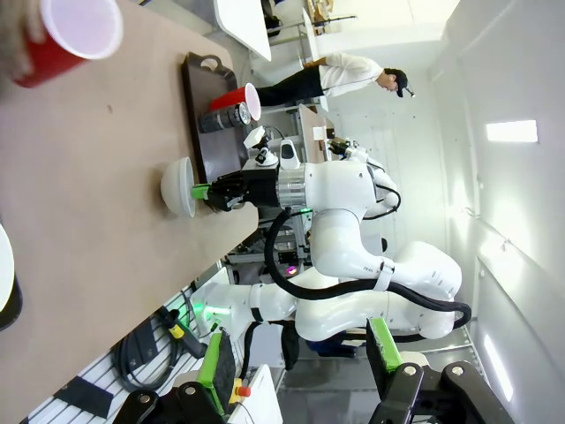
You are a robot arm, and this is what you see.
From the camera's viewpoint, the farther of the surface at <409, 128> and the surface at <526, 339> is the surface at <409, 128>.
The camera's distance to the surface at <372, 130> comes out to 4.23 m.
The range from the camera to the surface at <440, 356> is 3.15 m.
